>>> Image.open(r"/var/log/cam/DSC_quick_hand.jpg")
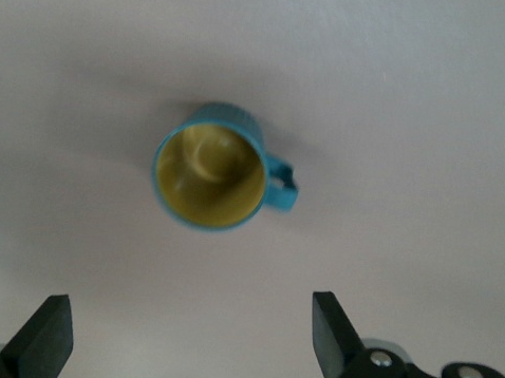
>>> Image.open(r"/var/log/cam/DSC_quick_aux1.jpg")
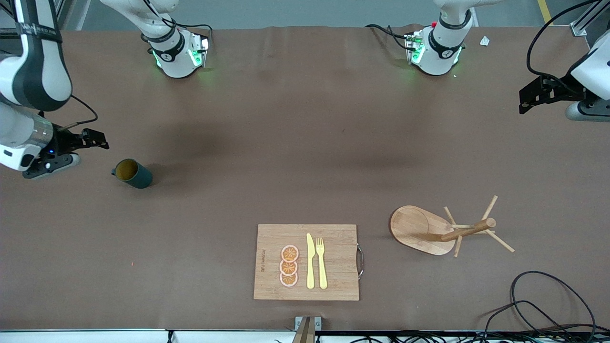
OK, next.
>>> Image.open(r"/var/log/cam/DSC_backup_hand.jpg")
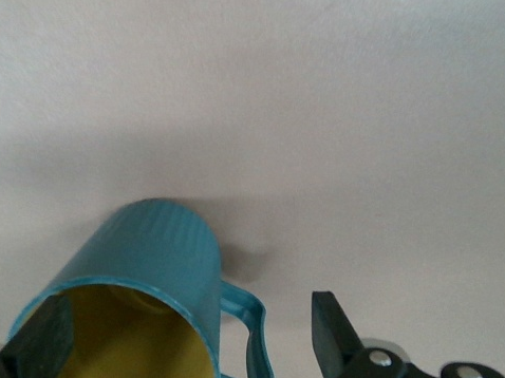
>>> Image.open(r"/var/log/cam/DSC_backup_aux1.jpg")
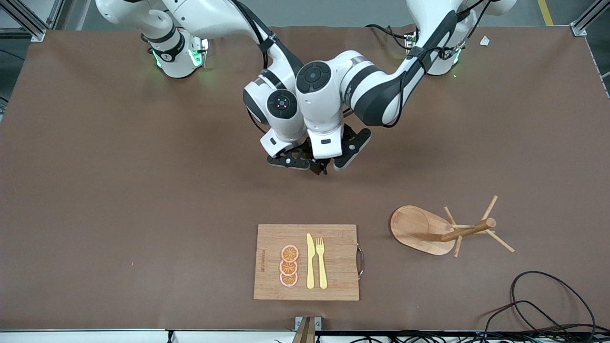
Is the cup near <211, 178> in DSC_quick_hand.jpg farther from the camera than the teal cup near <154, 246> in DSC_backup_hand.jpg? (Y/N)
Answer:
Y.
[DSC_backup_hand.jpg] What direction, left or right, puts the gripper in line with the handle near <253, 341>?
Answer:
right
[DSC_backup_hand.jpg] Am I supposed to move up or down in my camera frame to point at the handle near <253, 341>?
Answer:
down
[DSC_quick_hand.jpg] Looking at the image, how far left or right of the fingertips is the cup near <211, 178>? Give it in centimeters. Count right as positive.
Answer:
+0.6
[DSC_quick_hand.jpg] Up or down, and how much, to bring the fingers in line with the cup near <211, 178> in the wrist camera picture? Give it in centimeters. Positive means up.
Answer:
+1.2
